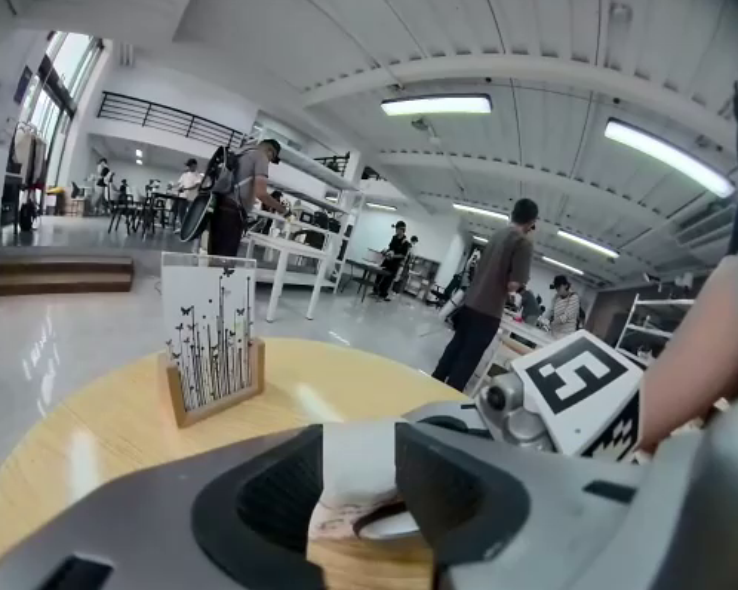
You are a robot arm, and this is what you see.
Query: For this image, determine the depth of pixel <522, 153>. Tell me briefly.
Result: About 8.2 ft.
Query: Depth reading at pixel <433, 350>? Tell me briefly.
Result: Roughly 9.3 ft.
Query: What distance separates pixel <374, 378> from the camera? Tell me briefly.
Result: That's 1.1 ft.
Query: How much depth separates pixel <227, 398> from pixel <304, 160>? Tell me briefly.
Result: Roughly 8.4 ft.
